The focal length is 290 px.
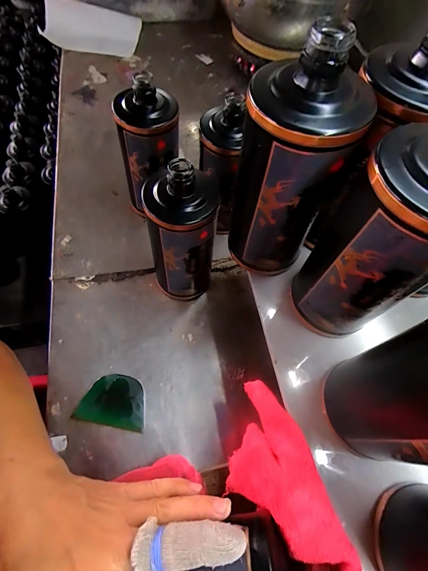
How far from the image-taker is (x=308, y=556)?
18.8 cm

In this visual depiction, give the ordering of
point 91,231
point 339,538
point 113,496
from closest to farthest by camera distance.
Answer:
point 339,538 → point 113,496 → point 91,231

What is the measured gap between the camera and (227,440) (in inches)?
13.33

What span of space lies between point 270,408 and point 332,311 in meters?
0.103

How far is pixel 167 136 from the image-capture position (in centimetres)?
35.5

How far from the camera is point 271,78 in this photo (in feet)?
0.606

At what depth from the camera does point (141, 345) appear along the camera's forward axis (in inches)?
15.06

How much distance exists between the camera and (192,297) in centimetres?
41.9

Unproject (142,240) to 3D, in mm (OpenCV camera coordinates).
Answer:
(-115, -72, 464)

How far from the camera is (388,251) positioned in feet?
0.544

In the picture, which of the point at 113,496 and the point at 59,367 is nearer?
the point at 113,496

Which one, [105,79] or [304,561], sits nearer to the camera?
[304,561]

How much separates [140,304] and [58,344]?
0.116 metres

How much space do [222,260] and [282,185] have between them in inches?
10.20

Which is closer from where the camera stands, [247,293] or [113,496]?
[113,496]

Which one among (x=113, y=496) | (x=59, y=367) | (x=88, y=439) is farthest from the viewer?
(x=59, y=367)

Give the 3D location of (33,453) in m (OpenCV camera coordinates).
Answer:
(-0.142, 0.132, 0.226)

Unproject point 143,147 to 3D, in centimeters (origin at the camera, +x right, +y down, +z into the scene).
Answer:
(-8.9, -17.4, 36.6)

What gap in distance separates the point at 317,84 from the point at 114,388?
1.143 feet

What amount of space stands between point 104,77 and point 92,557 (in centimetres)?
79.6

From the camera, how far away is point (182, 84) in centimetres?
66.6

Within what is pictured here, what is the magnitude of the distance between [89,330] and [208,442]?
20.9 centimetres

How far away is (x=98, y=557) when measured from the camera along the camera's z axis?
0.176m
